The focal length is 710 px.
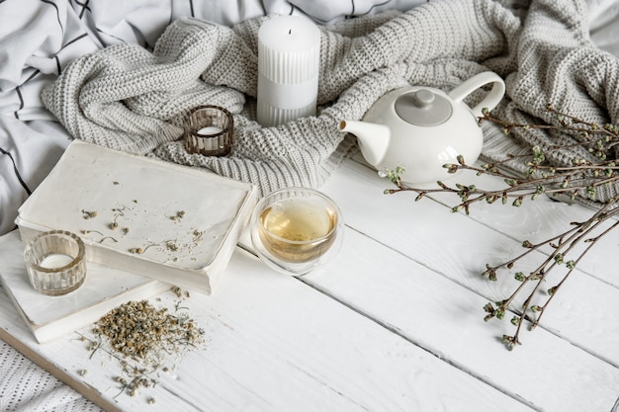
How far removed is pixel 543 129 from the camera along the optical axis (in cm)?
97

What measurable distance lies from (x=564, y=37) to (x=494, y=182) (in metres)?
0.26

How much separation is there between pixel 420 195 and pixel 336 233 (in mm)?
108

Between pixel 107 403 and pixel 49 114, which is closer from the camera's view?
pixel 107 403

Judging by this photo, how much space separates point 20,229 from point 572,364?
2.01 feet

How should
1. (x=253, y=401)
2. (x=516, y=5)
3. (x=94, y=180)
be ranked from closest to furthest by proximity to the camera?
1. (x=253, y=401)
2. (x=94, y=180)
3. (x=516, y=5)

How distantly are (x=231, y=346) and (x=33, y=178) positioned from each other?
1.09ft

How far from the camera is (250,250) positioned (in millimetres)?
835

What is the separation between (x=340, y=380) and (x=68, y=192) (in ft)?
1.23

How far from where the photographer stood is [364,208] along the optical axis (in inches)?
35.4

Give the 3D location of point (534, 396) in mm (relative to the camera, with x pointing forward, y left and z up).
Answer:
(718, -228, -194)

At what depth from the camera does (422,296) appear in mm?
802

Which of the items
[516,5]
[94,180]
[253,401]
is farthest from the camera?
[516,5]

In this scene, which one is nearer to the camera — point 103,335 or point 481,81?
point 103,335

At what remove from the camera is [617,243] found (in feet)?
2.87

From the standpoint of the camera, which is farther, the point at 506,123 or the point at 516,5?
the point at 516,5

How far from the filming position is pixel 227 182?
33.2 inches

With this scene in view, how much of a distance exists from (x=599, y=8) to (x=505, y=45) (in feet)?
0.50

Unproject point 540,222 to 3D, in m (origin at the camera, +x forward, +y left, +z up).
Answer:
(0.89, -0.29, -0.02)

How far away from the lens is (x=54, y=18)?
88 centimetres

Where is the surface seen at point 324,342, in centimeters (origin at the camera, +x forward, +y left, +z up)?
(75, -2, -14)

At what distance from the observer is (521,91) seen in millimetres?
972

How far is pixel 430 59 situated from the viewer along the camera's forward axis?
1.02 meters
